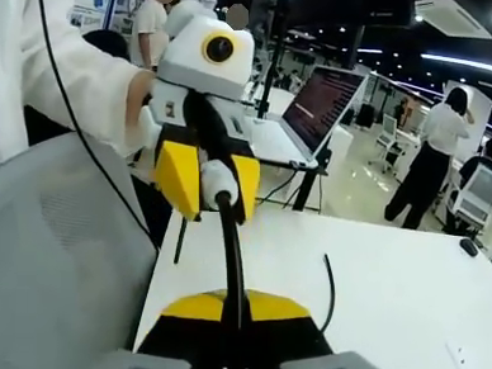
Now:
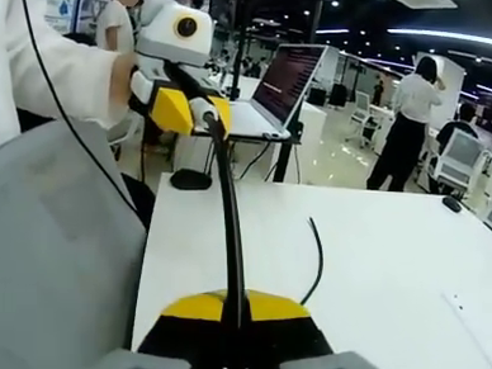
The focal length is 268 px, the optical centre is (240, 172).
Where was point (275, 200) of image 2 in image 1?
[295, 230]
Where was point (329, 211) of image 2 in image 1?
[346, 245]
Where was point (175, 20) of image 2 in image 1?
[205, 39]
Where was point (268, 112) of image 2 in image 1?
[297, 136]
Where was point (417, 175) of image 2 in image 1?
[436, 207]
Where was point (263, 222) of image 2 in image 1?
[279, 254]
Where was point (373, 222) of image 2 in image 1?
[390, 263]
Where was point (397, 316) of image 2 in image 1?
[400, 367]
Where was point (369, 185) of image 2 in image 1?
[387, 213]
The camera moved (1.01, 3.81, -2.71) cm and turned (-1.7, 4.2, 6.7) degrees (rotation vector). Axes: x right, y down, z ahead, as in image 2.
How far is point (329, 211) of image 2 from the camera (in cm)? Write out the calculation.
Same point in image 1: (346, 245)
Lens distortion: too large to triangulate
Depth by eye: about 64.8 cm
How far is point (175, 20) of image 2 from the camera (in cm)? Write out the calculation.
Same point in image 1: (205, 39)
Lens distortion: too large to triangulate
Depth by eye: about 24.2 cm
